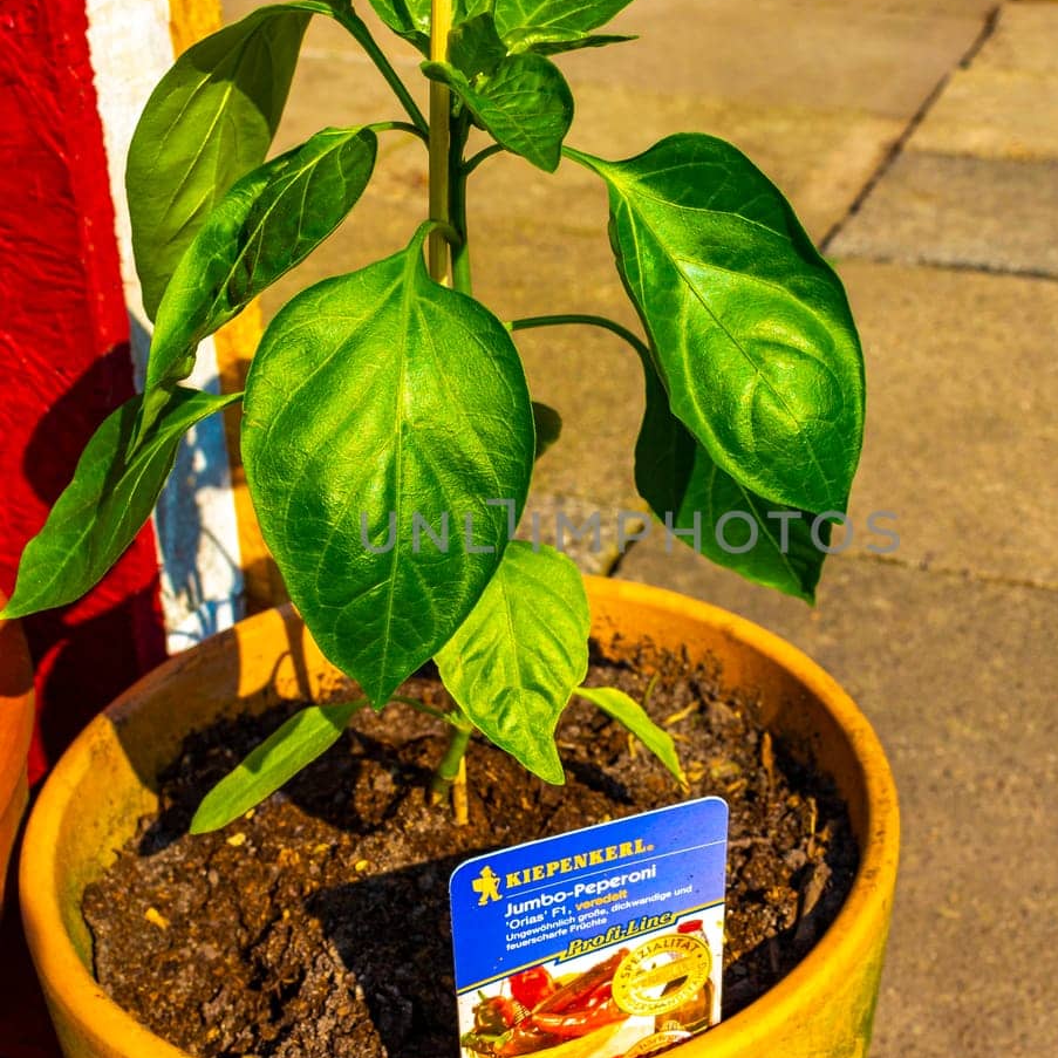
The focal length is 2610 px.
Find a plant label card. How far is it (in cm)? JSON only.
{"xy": [587, 948], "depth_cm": 77.0}
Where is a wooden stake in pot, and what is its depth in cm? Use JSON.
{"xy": [441, 57], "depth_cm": 76.7}
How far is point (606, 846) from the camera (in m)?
0.76
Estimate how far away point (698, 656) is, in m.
0.95
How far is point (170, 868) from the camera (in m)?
0.86
